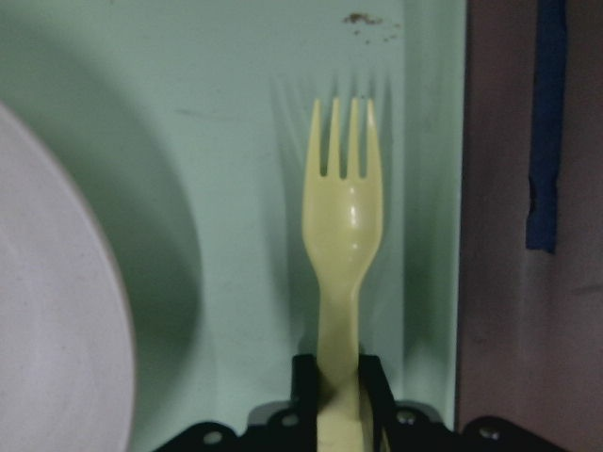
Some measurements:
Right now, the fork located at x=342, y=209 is 6.7 cm from the gripper tips.
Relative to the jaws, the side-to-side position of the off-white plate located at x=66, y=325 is 9.2 cm to the left.
